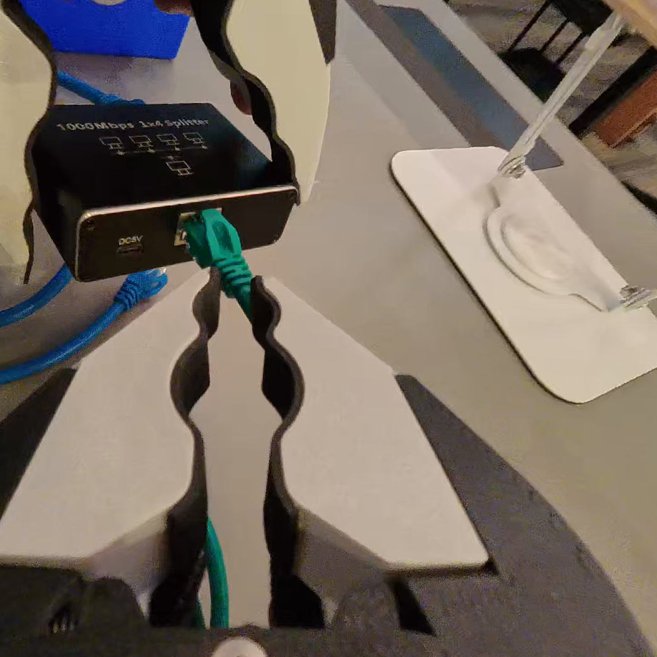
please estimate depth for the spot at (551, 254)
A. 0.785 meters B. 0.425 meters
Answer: B
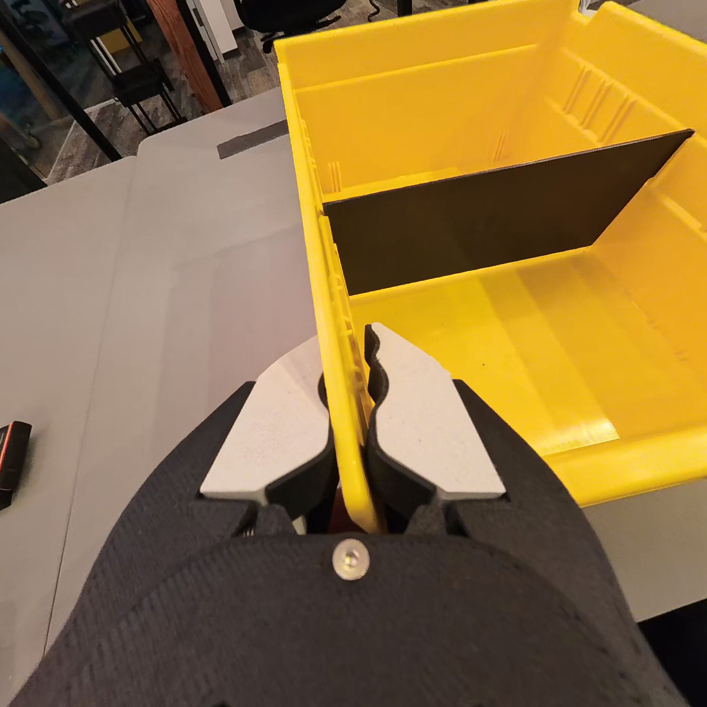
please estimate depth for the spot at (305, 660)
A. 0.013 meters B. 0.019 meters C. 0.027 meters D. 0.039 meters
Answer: D
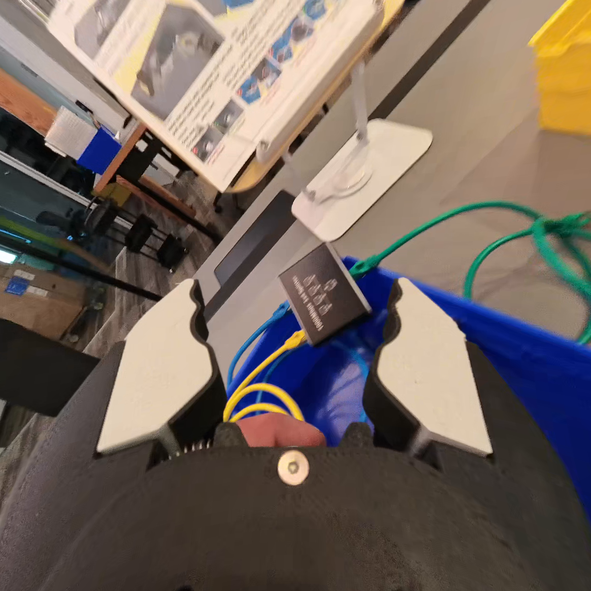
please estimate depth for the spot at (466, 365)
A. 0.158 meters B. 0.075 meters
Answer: B
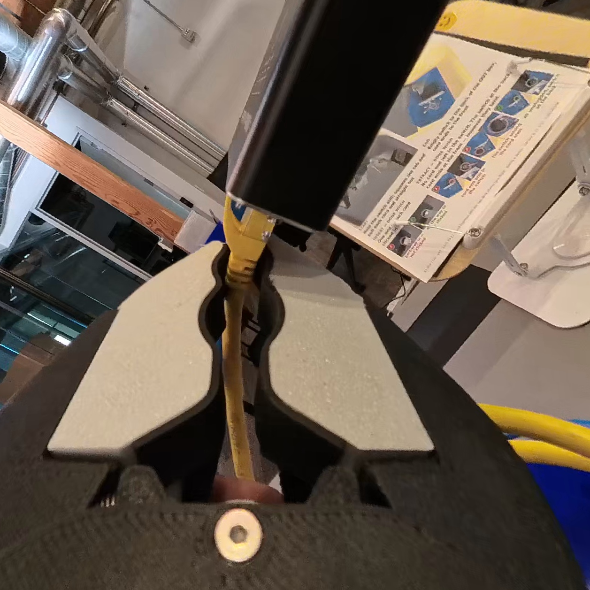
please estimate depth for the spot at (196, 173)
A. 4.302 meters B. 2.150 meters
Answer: A
